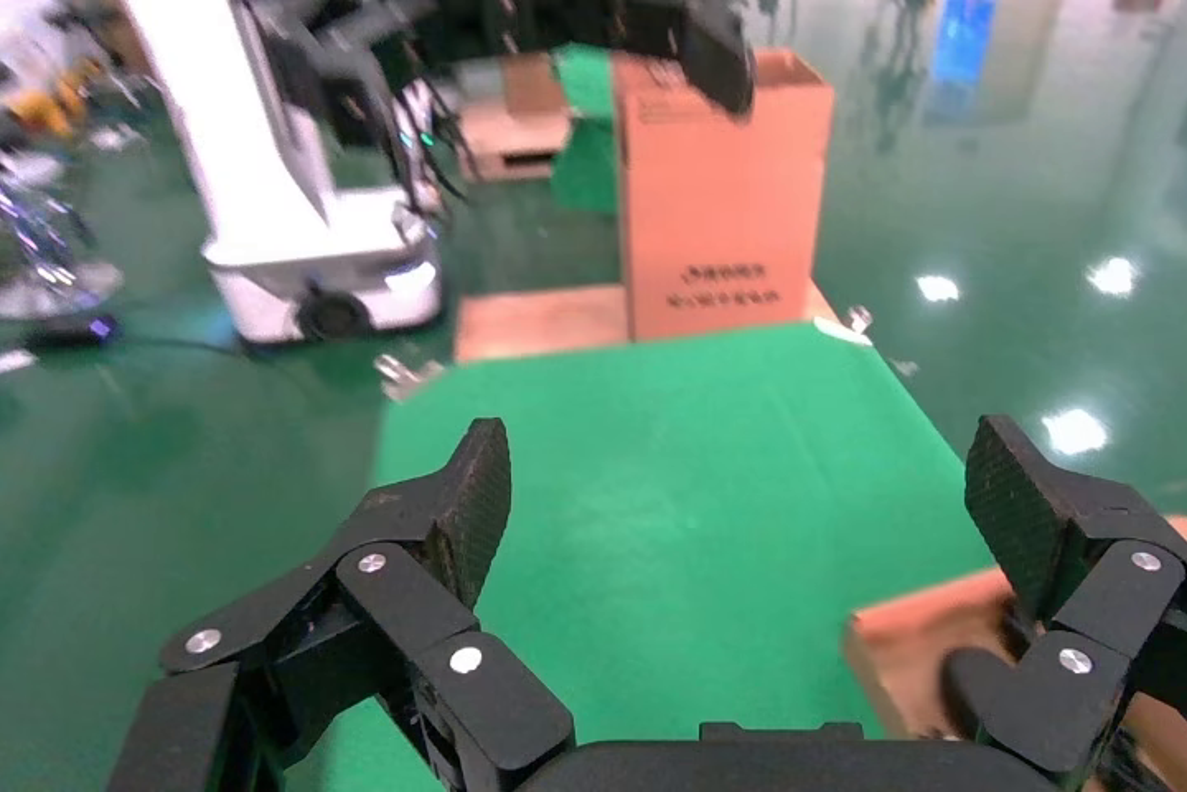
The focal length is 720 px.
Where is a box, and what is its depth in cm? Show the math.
Location: (719, 172)
Edge pixels: (621, 198), (822, 189)
Size in pixels = √((822 - 621)² + (198 - 189)²) = 201 px
True size ≈ 40.3 cm
Distance = focal length × true size / size in pixels = 720 × 40.3 / 201 = 144.4 cm
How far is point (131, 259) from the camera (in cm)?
248.1
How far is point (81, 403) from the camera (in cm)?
187.9
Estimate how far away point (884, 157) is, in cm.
291.8
